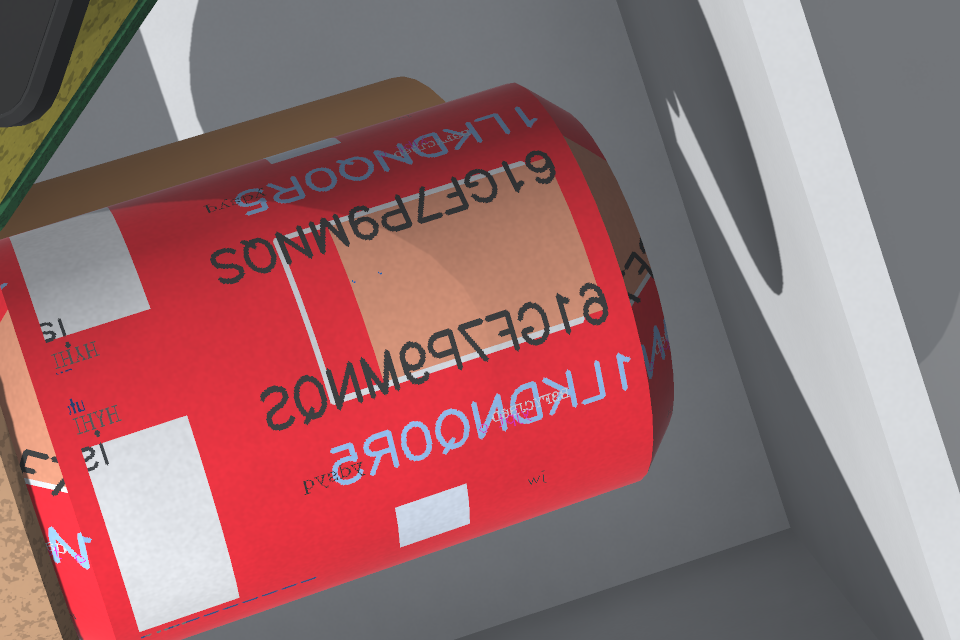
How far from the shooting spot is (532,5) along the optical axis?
0.523 metres

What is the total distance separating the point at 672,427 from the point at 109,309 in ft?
0.757

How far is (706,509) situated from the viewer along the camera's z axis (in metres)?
0.532

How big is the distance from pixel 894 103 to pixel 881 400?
22.8 cm

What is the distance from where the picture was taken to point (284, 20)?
52.3 cm

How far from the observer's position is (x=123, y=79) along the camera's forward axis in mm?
524

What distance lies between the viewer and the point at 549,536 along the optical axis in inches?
20.96

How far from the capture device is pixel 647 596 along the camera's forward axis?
0.511 metres

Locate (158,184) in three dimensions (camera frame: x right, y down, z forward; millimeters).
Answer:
(-58, -25, 423)

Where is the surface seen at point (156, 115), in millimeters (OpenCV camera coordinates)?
(-73, -46, 525)

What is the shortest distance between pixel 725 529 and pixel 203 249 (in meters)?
0.233

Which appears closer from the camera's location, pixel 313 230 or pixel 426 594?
pixel 313 230

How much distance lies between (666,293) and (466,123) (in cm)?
19.2

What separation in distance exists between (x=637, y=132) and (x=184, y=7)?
10.5 centimetres

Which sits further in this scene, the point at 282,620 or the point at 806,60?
the point at 282,620

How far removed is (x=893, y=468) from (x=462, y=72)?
9.08 inches

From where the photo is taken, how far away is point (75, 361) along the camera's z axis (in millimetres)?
318

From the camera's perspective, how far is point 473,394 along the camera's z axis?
1.074ft

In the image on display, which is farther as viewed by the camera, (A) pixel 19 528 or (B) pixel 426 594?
(B) pixel 426 594

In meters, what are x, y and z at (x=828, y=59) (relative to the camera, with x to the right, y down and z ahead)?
(0.079, -0.059, 0.527)

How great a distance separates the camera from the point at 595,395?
33.3 centimetres

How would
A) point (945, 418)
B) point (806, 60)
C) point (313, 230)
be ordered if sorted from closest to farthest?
1. point (806, 60)
2. point (313, 230)
3. point (945, 418)

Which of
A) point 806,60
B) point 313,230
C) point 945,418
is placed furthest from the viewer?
point 945,418
